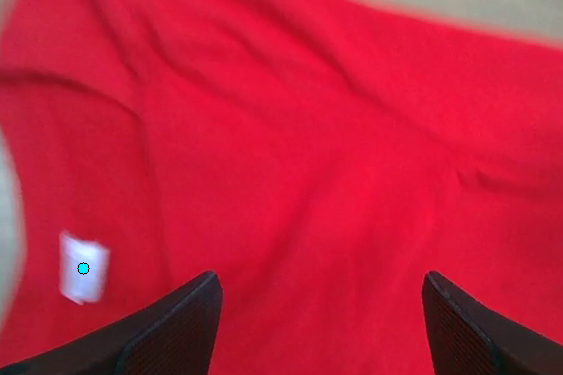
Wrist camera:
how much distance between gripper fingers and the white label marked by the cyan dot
130 millimetres
